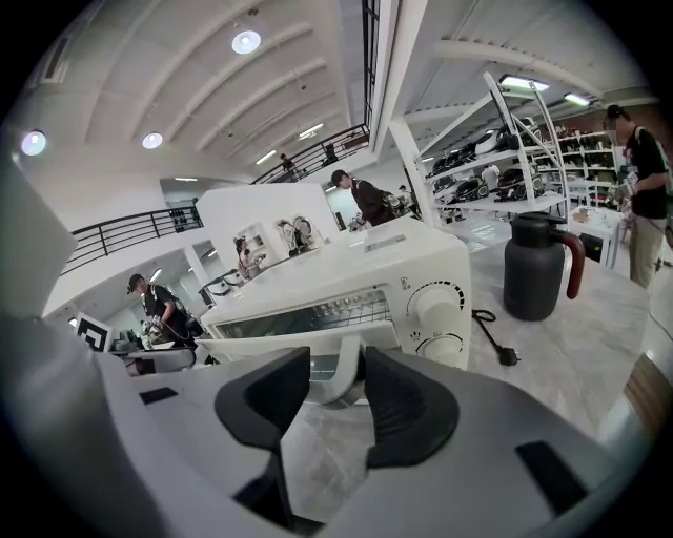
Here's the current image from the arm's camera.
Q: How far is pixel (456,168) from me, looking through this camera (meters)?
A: 1.307
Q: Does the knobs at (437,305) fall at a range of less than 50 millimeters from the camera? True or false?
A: False.
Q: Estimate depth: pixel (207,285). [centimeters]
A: 336.6
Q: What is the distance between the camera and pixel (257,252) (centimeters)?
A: 400.5
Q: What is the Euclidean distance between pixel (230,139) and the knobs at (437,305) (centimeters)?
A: 753.4
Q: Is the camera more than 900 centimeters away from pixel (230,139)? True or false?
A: False.
